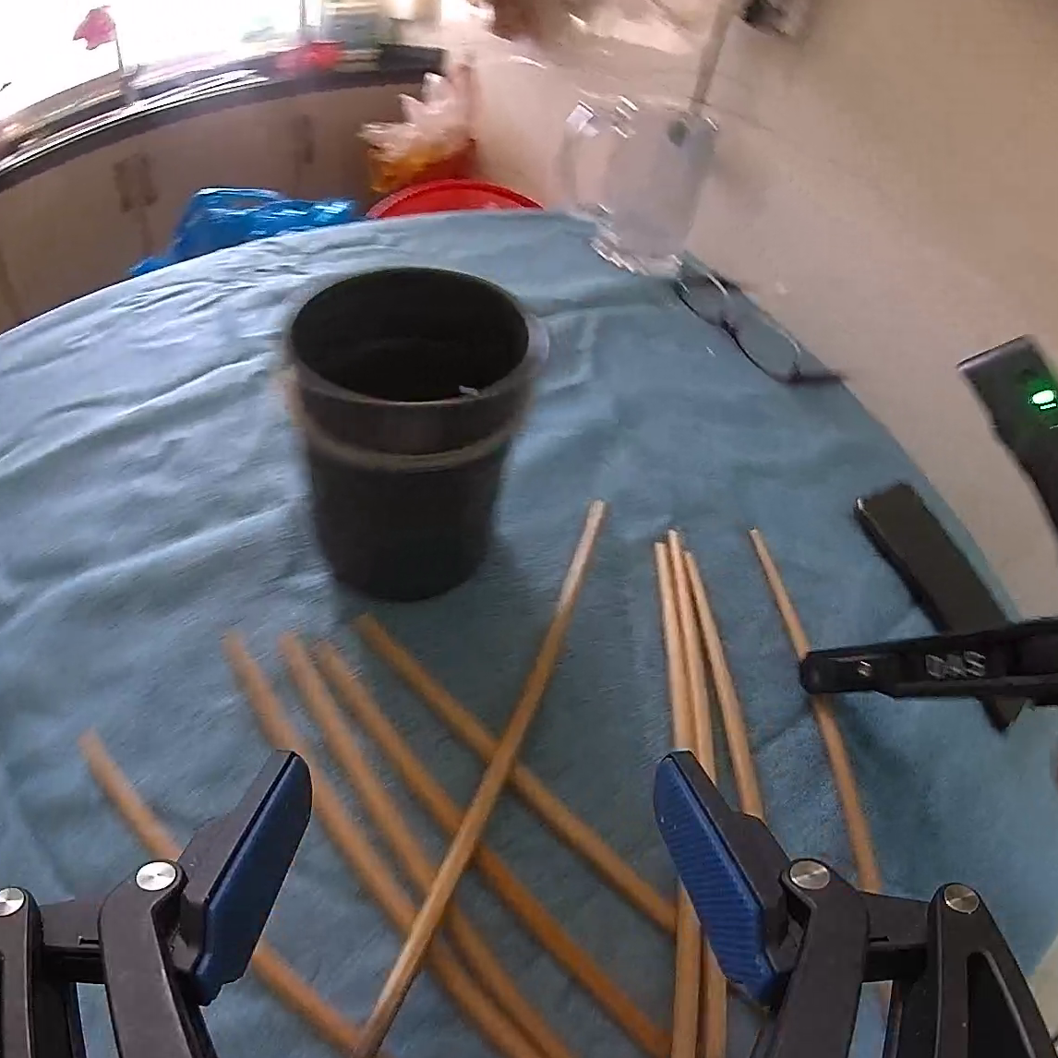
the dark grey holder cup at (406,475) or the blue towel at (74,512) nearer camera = The dark grey holder cup
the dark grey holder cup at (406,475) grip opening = 6.6 centimeters
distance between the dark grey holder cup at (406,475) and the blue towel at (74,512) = 19.2 centimeters
